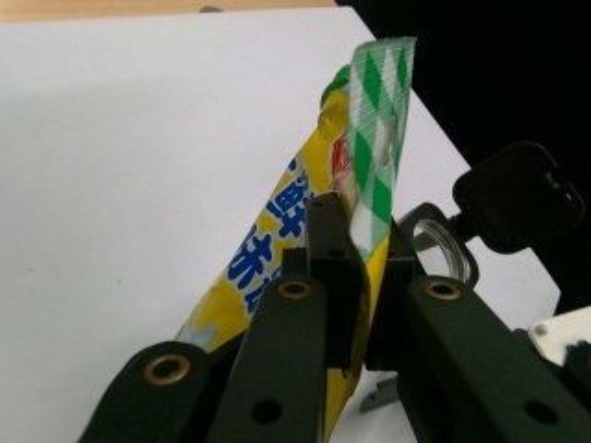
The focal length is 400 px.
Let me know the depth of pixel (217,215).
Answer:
11.7 in, roughly.
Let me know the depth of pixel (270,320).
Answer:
2.6 in, roughly.
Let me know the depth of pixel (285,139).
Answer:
14.7 in, roughly.
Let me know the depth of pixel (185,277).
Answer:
10.4 in, roughly.
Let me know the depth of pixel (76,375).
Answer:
8.2 in, roughly.
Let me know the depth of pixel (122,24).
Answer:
12.8 in, roughly.
